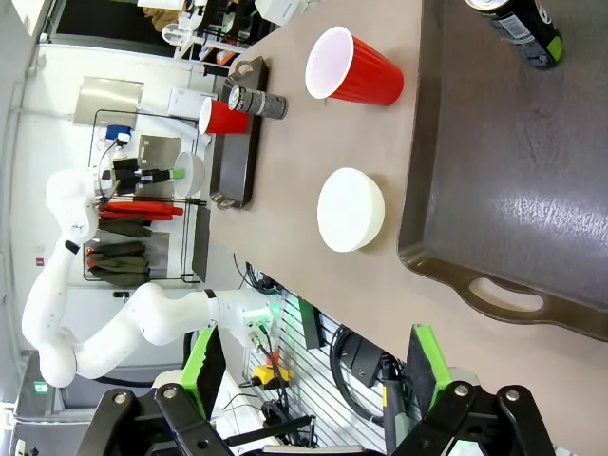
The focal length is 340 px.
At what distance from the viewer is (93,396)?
12.541ft

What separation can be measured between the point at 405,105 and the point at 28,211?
5000 mm

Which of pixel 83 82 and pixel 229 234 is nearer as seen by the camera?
pixel 229 234

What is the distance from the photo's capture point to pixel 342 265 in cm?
52.7

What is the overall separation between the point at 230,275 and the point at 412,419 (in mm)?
2854

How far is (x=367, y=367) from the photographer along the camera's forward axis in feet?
2.136

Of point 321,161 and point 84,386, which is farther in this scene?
point 84,386

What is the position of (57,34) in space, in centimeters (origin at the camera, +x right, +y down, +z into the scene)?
(-382.5, -305.8, 358.1)

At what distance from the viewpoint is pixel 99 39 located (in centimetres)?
396.3

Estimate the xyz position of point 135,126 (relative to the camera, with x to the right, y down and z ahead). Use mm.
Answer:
(-2444, -1533, 4278)

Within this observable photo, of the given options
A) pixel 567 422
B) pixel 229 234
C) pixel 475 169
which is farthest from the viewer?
pixel 229 234

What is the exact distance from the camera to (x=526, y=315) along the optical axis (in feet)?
0.855

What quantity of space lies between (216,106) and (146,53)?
482.9cm

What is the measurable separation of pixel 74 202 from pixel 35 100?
4681 millimetres

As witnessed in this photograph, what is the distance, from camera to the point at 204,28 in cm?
362.1

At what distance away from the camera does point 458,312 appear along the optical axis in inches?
13.87

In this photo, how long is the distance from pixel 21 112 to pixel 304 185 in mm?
5092

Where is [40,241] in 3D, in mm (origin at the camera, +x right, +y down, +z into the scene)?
(-3624, 82, 3666)

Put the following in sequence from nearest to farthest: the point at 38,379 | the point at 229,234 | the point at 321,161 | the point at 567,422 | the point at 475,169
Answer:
the point at 567,422 → the point at 475,169 → the point at 321,161 → the point at 229,234 → the point at 38,379

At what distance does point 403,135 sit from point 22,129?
5198mm

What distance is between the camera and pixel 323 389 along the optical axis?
0.796 m

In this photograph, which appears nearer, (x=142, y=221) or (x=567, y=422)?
(x=567, y=422)

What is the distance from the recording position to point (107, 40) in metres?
4.040
